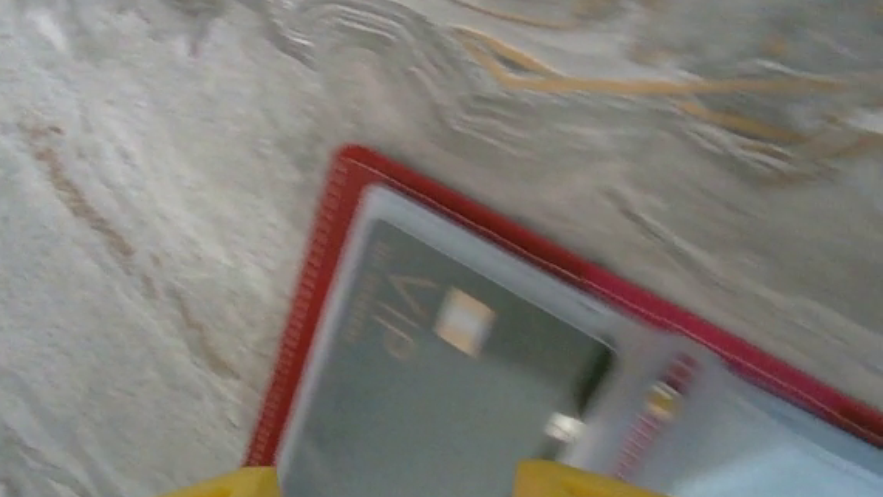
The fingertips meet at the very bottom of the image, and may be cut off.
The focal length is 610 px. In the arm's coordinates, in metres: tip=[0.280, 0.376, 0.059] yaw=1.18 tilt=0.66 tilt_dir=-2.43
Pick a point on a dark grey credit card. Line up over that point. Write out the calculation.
Dark grey credit card: at (444, 378)
Spot straight below the gripper: (484, 422)
Error right in the picture: about -0.008 m
Error up in the picture: about 0.007 m
Picture right, in the arm's axes = (cos(yaw), sin(yaw)) = (cos(1.18), sin(1.18)) = (0.381, 0.925)
Picture up, in the arm's axes = (-sin(yaw), cos(yaw)) = (-0.925, 0.381)
Move = error right * picture right + error up * picture up = -0.008 * (0.381, 0.925) + 0.007 * (-0.925, 0.381) = (-0.010, -0.005) m
Target = tip + move = (0.280, 0.376) + (-0.010, -0.005) = (0.270, 0.371) m
Distance to move = sqrt((-0.010)^2 + (-0.005)^2) = 0.011 m
Lined up already (within 0.02 m)? 0.011 < 0.02, so yes
